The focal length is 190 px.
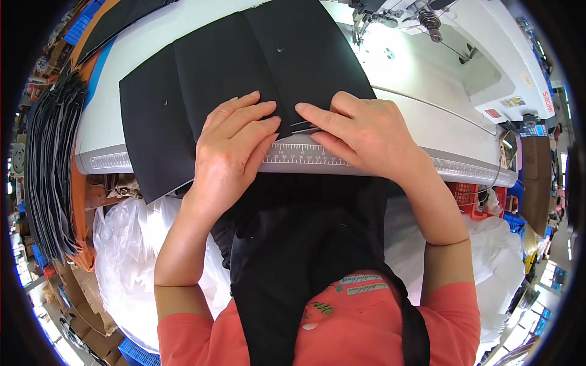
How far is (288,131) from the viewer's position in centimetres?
21.1

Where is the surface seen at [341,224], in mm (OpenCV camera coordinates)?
(98, 71, 372)

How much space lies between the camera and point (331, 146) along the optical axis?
19.6 centimetres

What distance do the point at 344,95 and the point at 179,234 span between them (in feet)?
0.818

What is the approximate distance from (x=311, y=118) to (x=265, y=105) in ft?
0.171

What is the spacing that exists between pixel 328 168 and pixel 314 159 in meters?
0.032

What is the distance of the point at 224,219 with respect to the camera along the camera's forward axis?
44.0 centimetres

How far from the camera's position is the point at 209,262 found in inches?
17.93

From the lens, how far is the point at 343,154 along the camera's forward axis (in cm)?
19.2

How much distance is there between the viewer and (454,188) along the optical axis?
0.515 m

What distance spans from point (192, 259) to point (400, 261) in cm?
49.5

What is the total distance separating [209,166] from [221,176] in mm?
15

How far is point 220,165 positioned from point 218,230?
13.68 inches

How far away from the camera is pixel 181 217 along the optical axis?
20.0 cm

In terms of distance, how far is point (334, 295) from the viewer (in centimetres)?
21.6

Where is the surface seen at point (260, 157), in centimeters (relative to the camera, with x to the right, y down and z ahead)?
(-3.6, -3.4, 19.4)

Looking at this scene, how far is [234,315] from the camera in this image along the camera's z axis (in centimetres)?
18.1

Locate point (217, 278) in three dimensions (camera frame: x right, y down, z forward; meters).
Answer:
(-0.212, 0.248, 0.445)
